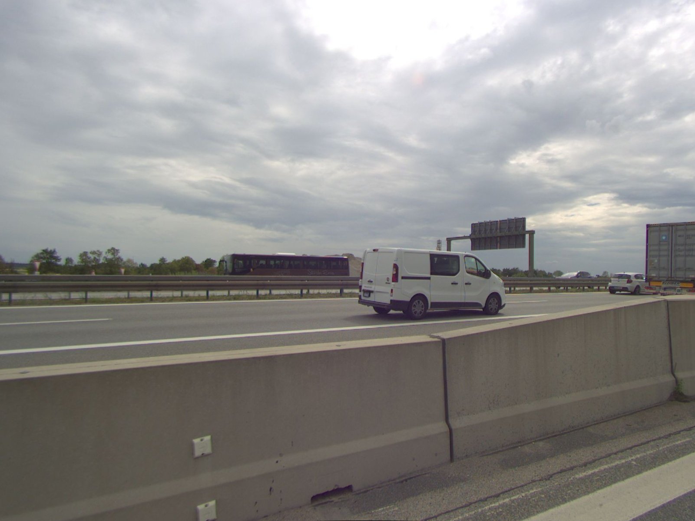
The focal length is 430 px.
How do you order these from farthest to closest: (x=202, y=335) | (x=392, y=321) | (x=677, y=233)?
(x=677, y=233)
(x=392, y=321)
(x=202, y=335)

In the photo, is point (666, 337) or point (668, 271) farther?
point (668, 271)

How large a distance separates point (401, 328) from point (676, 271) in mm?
18099

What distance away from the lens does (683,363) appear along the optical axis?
5001mm

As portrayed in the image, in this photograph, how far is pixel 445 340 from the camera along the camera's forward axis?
835cm

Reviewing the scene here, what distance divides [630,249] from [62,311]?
80.9ft

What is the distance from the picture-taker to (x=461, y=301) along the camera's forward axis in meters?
12.7

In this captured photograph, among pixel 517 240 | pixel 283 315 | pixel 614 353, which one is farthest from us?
pixel 517 240

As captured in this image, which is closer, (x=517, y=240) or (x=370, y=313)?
(x=370, y=313)

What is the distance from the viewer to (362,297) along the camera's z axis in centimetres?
1087

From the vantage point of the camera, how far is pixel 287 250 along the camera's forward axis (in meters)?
43.5

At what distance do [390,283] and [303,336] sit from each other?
139 inches

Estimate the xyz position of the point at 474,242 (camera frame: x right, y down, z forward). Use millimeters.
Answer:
(19855, -2691, 65535)

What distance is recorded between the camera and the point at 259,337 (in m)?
8.38

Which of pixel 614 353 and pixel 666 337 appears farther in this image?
pixel 666 337

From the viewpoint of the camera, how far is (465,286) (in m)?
12.7

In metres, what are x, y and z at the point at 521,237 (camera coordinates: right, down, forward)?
(24.25, -3.09, 58.45)

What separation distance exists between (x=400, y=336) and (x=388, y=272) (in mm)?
2941

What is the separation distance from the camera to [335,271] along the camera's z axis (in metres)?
11.2

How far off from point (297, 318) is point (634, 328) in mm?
7842

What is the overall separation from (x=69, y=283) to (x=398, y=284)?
11118 mm

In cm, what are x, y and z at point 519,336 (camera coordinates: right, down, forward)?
(155, 66, 378)

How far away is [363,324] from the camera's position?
10.2m
